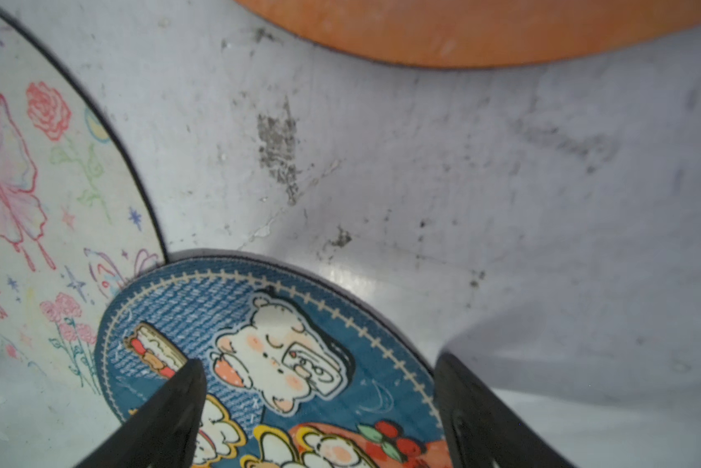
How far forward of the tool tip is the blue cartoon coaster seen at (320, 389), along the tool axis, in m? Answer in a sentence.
The gripper's remaining advance to be level with the blue cartoon coaster seen at (320, 389) is 0.009 m.
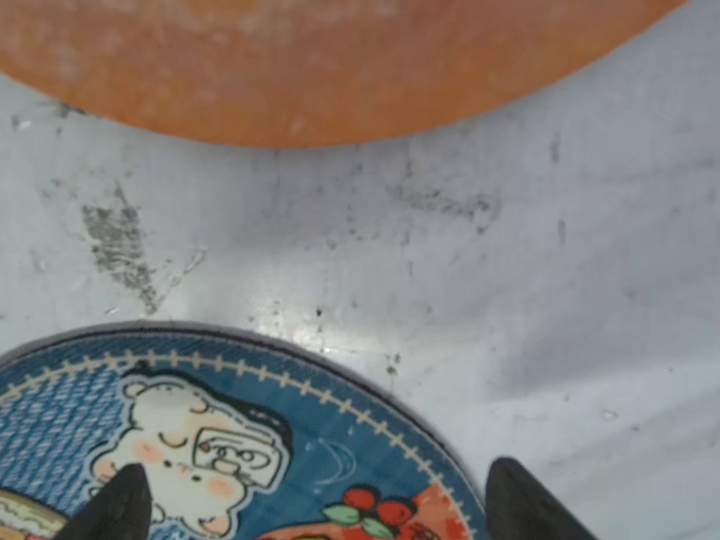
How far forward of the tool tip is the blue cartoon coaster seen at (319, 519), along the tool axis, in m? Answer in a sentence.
The gripper's remaining advance to be level with the blue cartoon coaster seen at (319, 519) is 0.017 m.
